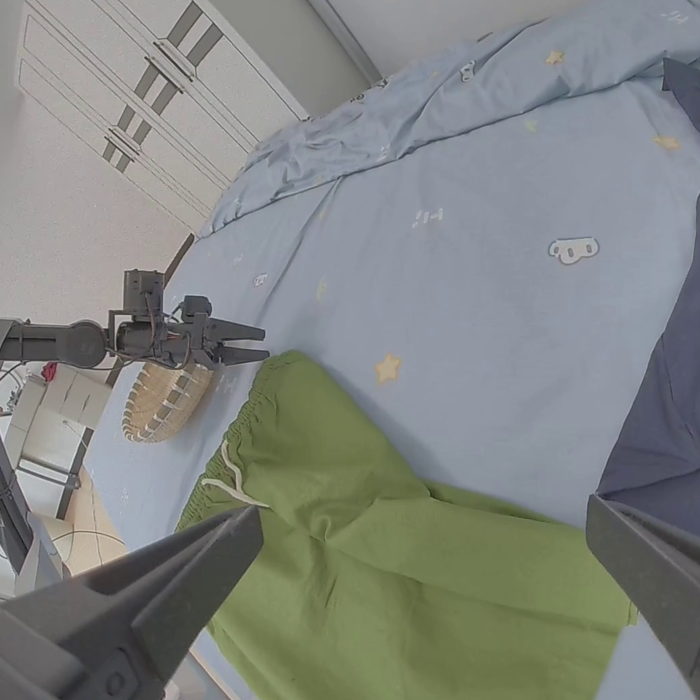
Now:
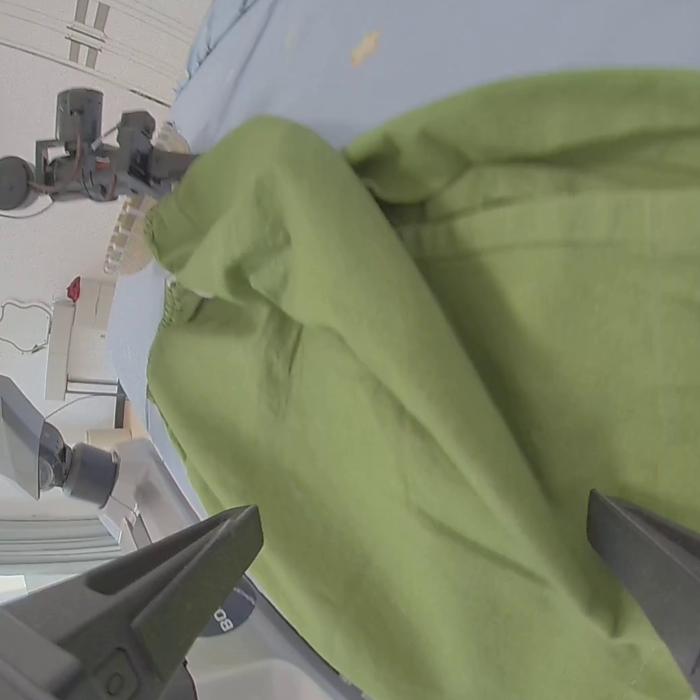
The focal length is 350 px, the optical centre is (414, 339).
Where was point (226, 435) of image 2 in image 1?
[271, 636]
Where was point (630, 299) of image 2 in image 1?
[520, 619]
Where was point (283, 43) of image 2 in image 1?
[316, 291]
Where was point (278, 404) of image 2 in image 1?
[316, 625]
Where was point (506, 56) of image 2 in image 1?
[483, 443]
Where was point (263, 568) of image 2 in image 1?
out of view
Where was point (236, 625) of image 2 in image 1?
out of view
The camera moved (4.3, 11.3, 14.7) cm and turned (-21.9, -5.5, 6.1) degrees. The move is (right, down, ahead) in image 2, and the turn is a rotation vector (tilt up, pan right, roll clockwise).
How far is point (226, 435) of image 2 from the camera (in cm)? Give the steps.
In image 1: (271, 636)
Lens distortion: too large to triangulate
Depth ≈ 21.2 cm
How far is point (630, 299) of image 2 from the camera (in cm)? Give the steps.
In image 1: (520, 619)
Lens distortion: too large to triangulate
Depth ≈ 10.2 cm
